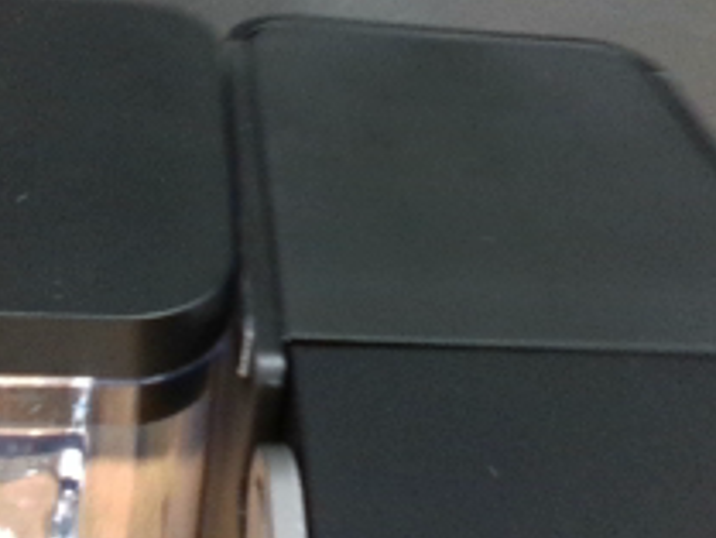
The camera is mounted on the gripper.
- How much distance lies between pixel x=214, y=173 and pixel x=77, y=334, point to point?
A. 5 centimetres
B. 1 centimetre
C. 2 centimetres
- A. 5 centimetres
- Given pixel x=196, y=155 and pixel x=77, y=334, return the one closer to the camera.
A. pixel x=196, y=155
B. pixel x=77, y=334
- B. pixel x=77, y=334
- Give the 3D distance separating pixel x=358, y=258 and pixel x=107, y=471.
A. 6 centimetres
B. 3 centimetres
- A. 6 centimetres
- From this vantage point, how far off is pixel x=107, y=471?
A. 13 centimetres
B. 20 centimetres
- B. 20 centimetres
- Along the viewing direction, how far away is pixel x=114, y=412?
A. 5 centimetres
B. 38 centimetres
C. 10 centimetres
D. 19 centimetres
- D. 19 centimetres
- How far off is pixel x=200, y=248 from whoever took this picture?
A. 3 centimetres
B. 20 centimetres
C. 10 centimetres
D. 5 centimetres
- B. 20 centimetres
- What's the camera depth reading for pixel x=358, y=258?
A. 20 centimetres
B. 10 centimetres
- A. 20 centimetres
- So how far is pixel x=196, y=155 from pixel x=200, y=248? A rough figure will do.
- 3 centimetres
